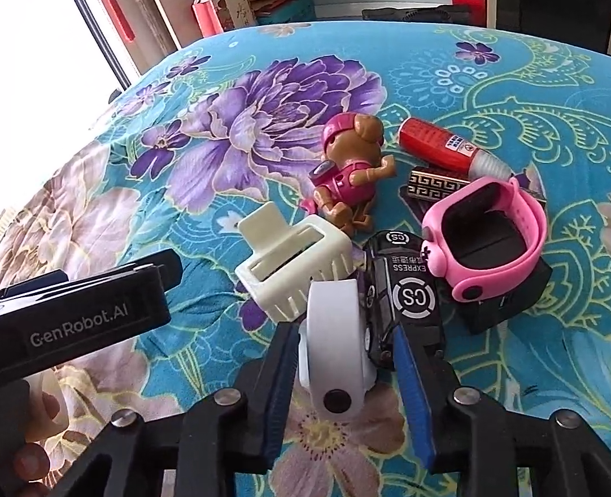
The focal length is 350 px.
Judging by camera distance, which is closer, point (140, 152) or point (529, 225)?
point (529, 225)

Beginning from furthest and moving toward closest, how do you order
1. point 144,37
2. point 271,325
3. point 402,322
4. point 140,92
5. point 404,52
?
point 144,37
point 140,92
point 404,52
point 271,325
point 402,322

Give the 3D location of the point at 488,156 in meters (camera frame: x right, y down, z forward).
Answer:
(0.109, -0.056, 0.181)

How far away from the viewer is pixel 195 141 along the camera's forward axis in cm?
29.0

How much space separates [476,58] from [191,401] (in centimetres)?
34.4

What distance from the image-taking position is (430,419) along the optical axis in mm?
68

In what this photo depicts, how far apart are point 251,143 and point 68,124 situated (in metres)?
1.850

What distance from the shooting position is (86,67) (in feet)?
4.263

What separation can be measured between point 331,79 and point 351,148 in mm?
142

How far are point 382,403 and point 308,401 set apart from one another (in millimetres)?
33

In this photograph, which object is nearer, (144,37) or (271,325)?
(271,325)

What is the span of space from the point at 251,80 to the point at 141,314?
300 mm

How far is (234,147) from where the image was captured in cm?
26.6

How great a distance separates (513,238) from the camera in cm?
13.8

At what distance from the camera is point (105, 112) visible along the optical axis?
406 mm

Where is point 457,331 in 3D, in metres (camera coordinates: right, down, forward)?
(0.070, 0.039, 0.147)

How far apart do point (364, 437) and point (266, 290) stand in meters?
0.077

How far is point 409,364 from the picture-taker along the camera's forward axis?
0.091 metres

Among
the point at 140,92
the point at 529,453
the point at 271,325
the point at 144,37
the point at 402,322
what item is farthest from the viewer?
the point at 144,37

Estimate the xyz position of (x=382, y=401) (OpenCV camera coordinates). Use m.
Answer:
(0.032, 0.067, 0.139)

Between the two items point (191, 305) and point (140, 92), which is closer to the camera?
point (191, 305)

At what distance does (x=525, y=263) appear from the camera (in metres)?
0.112

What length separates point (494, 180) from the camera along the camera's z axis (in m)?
0.141
